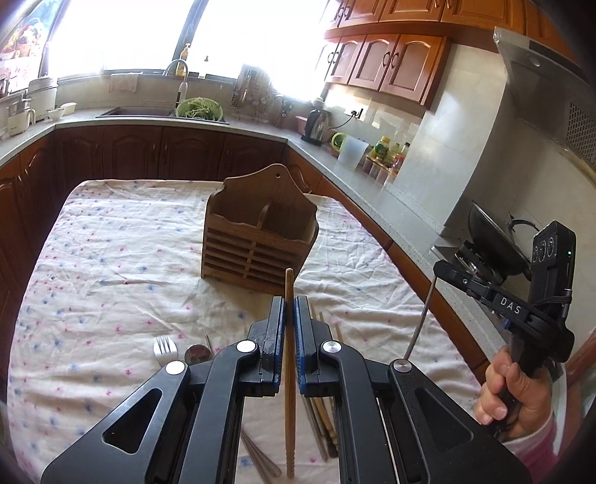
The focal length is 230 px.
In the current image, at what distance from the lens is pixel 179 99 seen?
3.925 feet

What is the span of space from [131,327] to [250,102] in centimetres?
157.4

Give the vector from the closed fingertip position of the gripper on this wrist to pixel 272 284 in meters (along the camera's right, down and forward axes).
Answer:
(-0.021, 0.026, 0.216)

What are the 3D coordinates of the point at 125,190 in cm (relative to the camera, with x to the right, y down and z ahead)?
(-38.5, -13.0, 44.2)

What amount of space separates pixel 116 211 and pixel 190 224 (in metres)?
0.175

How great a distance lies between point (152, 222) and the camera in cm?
40.2

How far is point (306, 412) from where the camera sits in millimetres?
224

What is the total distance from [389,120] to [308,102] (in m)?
0.787

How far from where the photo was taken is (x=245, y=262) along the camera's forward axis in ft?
1.062

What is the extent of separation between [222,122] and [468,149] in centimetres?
125.4

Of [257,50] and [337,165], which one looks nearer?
[337,165]

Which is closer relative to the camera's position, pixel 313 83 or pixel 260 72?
pixel 260 72

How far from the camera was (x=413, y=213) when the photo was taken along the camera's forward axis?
86.4 centimetres

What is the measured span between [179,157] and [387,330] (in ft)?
4.077

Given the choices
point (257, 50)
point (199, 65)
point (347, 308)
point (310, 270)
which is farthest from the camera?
point (257, 50)

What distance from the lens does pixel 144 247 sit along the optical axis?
346 mm

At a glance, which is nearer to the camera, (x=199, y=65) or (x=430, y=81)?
(x=430, y=81)

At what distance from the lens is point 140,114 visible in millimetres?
1101

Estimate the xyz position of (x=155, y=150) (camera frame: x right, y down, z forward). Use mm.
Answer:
(-704, -506, 1021)

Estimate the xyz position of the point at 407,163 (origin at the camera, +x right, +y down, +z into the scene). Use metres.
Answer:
(0.561, -0.375, 0.915)

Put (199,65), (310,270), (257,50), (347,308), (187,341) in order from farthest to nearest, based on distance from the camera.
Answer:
(257,50) → (199,65) → (310,270) → (347,308) → (187,341)

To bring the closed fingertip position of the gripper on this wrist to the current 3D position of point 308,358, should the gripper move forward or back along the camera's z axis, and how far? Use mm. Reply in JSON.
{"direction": "back", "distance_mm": 60}

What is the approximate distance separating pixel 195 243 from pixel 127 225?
0.149 m

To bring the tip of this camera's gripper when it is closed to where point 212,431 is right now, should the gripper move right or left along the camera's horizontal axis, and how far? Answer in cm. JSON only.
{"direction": "left", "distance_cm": 1.7}

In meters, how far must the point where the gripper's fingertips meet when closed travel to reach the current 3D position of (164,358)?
0.187

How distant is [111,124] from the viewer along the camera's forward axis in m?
0.809

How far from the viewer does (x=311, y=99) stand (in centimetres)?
175.6
